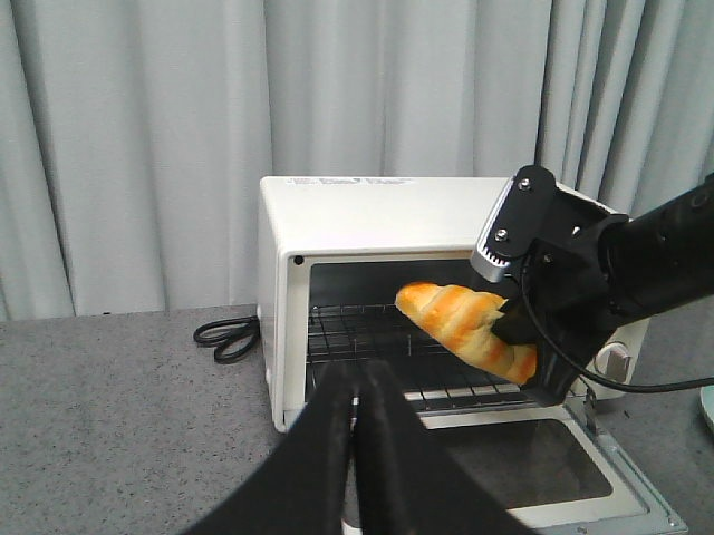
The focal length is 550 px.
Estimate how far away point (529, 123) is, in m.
0.758
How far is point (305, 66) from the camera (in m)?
0.668
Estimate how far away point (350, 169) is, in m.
0.720
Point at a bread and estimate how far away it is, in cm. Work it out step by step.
Position in the image: (457, 314)
Endpoints: (452, 351), (494, 294)
Size in the image = √((494 − 452)² + (351 − 294)²) = 71 px
Real size ≈ 5.8 cm
Depth = focal length × real size ÷ size in the image = 550 × 5.8 ÷ 71 = 44.9 cm
